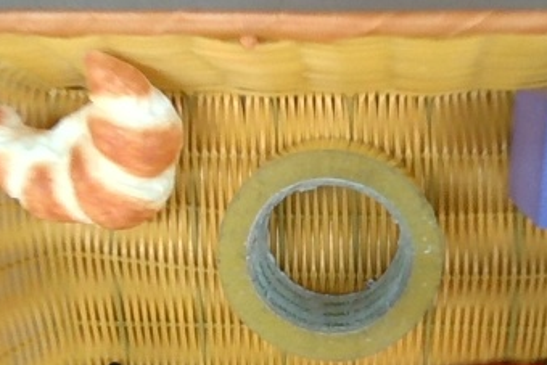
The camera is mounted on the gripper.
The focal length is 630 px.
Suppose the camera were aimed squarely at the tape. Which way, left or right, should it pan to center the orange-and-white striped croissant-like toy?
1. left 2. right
1
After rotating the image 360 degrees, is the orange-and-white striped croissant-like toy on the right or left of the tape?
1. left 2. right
1
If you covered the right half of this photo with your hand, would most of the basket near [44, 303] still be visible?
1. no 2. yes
2
